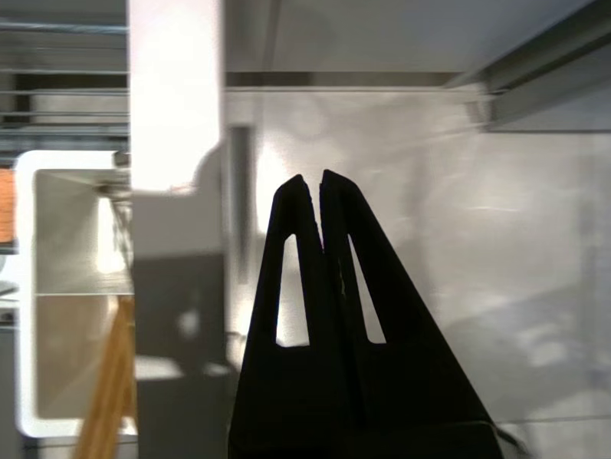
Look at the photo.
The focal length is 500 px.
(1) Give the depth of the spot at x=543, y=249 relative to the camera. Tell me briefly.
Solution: About 913 millimetres.
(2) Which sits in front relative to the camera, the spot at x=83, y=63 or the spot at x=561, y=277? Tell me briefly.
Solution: The spot at x=83, y=63, I think.
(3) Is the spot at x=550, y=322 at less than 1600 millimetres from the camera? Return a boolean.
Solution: True
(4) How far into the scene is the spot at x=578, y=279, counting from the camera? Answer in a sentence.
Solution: I'd say 927 millimetres.
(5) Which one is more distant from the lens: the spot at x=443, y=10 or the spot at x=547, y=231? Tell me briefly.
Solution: Farther: the spot at x=547, y=231
